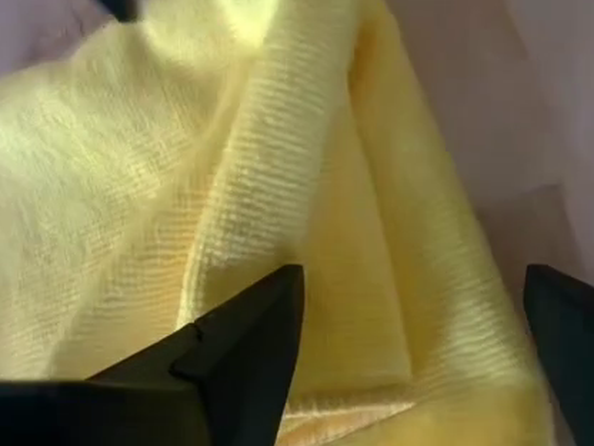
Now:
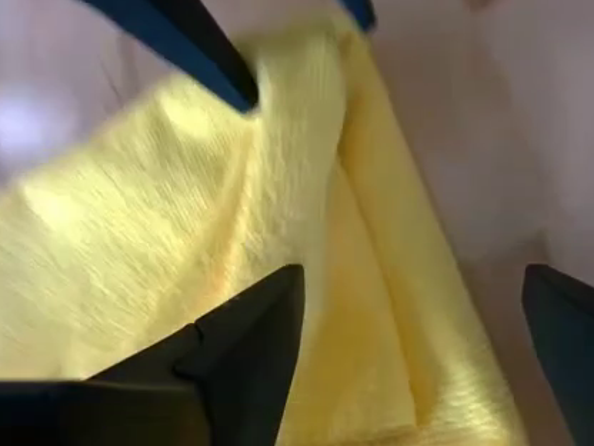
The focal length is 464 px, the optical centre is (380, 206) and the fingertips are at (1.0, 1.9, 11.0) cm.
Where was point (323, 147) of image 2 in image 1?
[329, 82]
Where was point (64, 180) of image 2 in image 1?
[12, 104]
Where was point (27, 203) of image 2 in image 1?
out of view
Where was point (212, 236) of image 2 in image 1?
[193, 171]
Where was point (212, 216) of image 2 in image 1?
[194, 150]
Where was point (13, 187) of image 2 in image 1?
out of view
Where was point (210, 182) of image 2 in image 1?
[194, 112]
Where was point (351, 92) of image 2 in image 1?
[362, 26]
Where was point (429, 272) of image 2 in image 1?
[441, 214]
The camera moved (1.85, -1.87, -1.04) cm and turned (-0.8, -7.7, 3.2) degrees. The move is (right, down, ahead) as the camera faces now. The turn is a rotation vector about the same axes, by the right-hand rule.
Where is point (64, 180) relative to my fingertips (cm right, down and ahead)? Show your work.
Match in image 1: (12, 104)
Lens distortion: small
Without the rotation = (12, 104) rotated by (0.8, 7.7, -3.2) degrees = (99, 124)
Shift in y = 124 - 180 = -56 px
Pixels from centre = 124 - 206 = -82 px
Depth = (focal length * move down - pixels from centre * move ahead) / shift = (464 * (-1.87) - (-82) * (-1.04)) / (-56) = (-867.68 - 85.28) / (-56) = -952.96 / (-56) = 17.0 cm
Right of the camera = (x - centre x) * depth / focal length = (64 - 380) * 17.0 / 464 = -11.6 cm
Down from the camera = (y - centre y) * depth / focal length = (180 - 206) * 17.0 / 464 = -1.0 cm
From the fingertips = (right, down, depth) - fingertips = (-11.6, -1.0, 17.0) - (1.0, 1.9, 11.0) = (-12.6, -2.9, 6.0) cm
Would closing now pinch that exact spot? no
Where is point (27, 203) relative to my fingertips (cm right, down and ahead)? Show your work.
Match in image 1: out of view, so can't triangulate
Estimated depth ≈ 18.2 cm
Right of the camera ≈ -14.0 cm
Down from the camera ≈ -0.1 cm
From the fingertips = (right, down, depth) - fingertips = (-14.0, -0.1, 18.2) - (1.0, 1.9, 11.0) = (-15.0, -2.0, 7.2) cm
Would closing now pinch that exact spot? no
